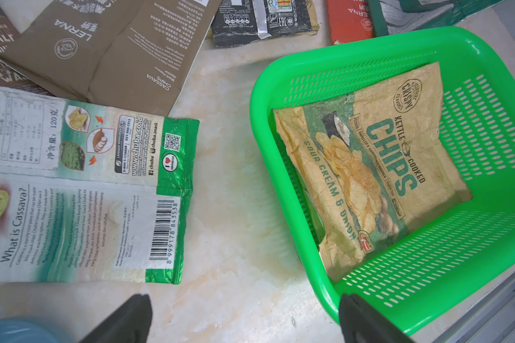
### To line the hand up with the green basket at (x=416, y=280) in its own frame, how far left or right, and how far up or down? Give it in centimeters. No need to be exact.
18 right; 9 down

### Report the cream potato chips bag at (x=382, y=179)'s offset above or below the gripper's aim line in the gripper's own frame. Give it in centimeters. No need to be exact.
4 down

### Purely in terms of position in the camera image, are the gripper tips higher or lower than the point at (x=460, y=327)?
higher

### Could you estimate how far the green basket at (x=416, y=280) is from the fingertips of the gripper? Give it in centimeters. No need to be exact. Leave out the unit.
22

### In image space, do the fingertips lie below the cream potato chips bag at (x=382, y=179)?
yes

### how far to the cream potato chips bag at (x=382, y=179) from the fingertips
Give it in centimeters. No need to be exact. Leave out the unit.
28

